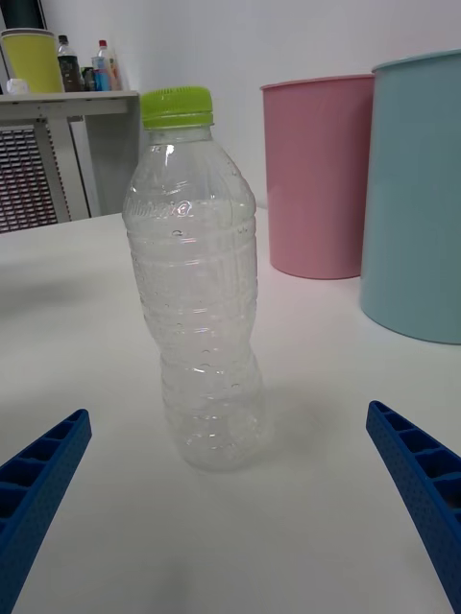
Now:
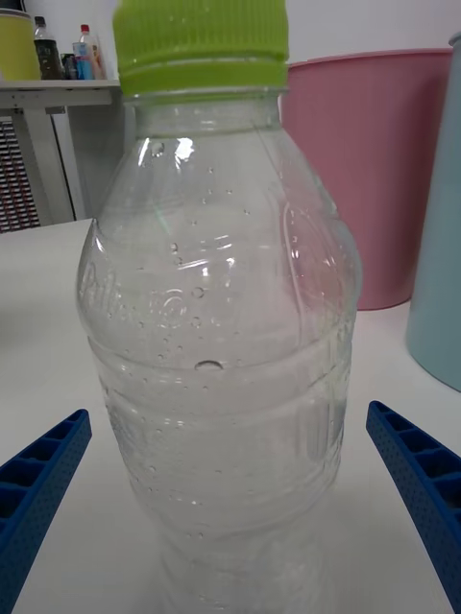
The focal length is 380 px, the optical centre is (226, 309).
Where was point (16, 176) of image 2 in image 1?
[36, 180]
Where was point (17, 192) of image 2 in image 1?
[37, 196]
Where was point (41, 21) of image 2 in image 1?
[64, 39]
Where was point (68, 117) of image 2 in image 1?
[86, 125]
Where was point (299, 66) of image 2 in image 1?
[269, 88]
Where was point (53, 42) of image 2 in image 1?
[74, 58]
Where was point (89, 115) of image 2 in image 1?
[106, 123]
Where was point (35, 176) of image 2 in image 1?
[55, 180]
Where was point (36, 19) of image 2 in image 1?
[60, 38]
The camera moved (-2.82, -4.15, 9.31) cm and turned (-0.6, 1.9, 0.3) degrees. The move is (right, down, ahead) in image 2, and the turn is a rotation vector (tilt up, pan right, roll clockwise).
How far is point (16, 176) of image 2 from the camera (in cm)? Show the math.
Match in image 1: (36, 180)
Lens distortion: small
Corrected for the turn = (36, 180) rotated by (0.6, -1.9, -0.3) degrees = (19, 174)
Disparity in x = 19 - 16 = 3 px, too small to triangulate
Depth ≈ 294.6 cm
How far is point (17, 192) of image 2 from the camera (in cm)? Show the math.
Match in image 1: (37, 196)
Lens distortion: small
Corrected for the turn = (37, 196) rotated by (0.6, -1.9, -0.3) degrees = (20, 191)
Disparity in x = 20 - 17 = 3 px, too small to triangulate
Depth ≈ 299.8 cm
